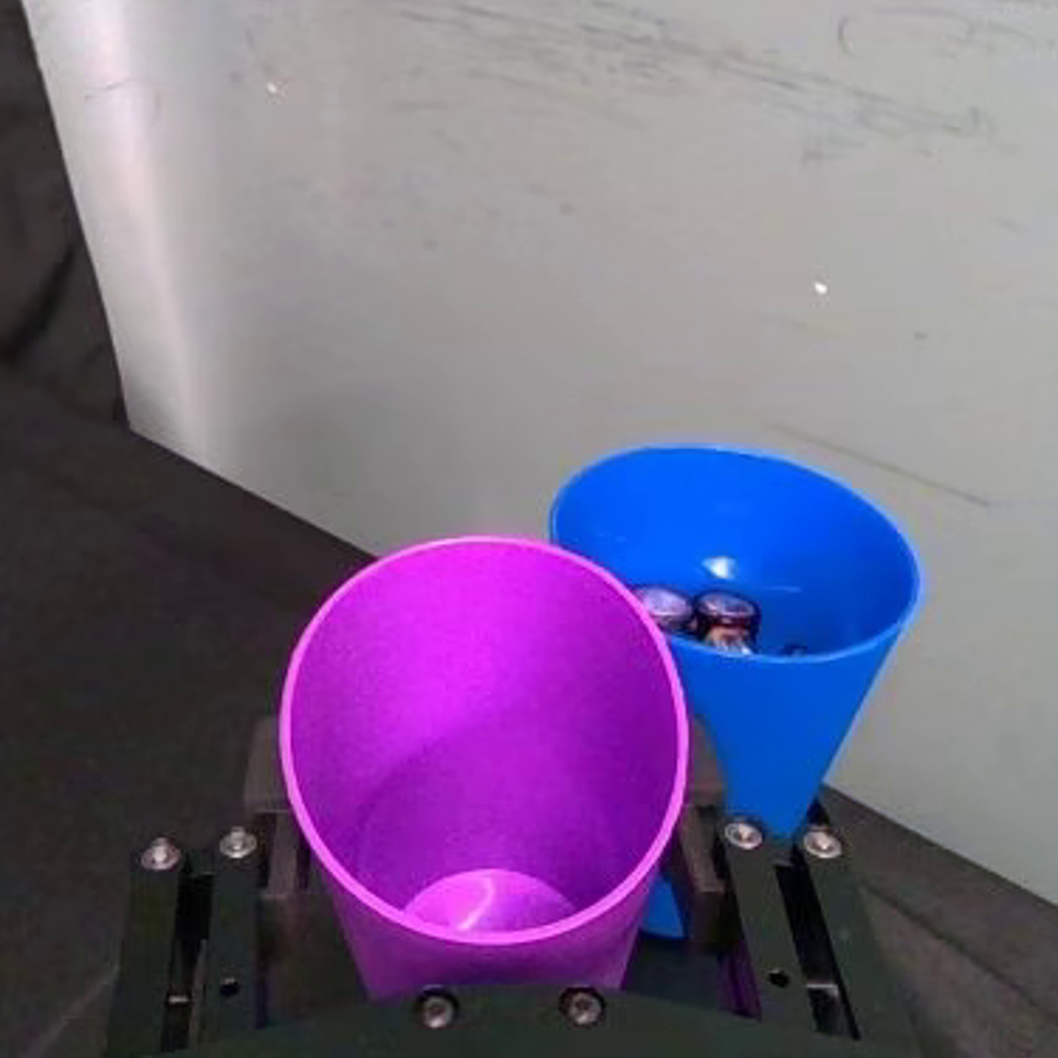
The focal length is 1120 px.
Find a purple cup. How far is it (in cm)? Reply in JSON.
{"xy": [486, 729], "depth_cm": 17.5}
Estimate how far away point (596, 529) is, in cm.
22.1
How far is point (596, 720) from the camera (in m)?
0.166
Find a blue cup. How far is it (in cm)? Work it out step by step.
Location: (692, 517)
Edge pixels: (669, 447), (851, 726)
Size in the image = sqrt((851 - 669)^2 + (726 - 447)^2) = 333 px
Actual size: about 6.4 cm
Depth = focal length * actual size / size in the image = 1120 * 6.4 / 333 = 21.5 cm
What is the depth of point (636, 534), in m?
0.227
